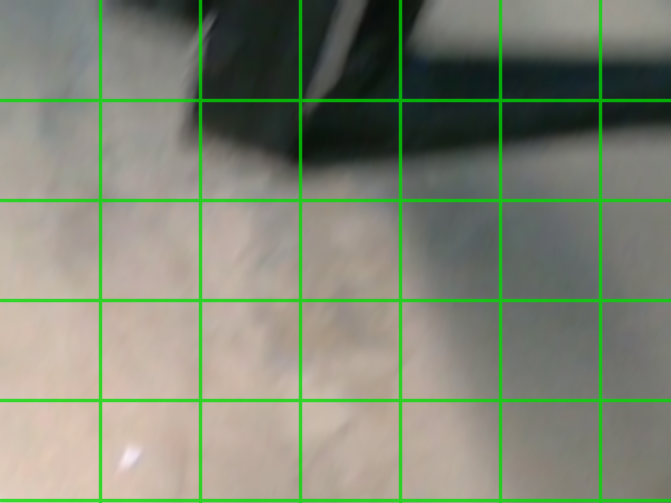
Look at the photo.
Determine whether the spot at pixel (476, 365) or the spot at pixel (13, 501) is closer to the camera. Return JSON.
{"answer": "spot at pixel (13, 501)"}

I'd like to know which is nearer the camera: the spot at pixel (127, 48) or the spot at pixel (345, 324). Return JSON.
{"answer": "spot at pixel (345, 324)"}

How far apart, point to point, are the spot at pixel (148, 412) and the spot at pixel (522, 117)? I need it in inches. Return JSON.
{"answer_in": 6.1}

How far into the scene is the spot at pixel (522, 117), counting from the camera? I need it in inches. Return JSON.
{"answer_in": 4.6}

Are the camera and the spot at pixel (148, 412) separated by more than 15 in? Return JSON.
{"answer": false}

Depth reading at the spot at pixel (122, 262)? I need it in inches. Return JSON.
{"answer_in": 10.4}

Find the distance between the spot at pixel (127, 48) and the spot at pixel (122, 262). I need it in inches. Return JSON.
{"answer_in": 3.4}

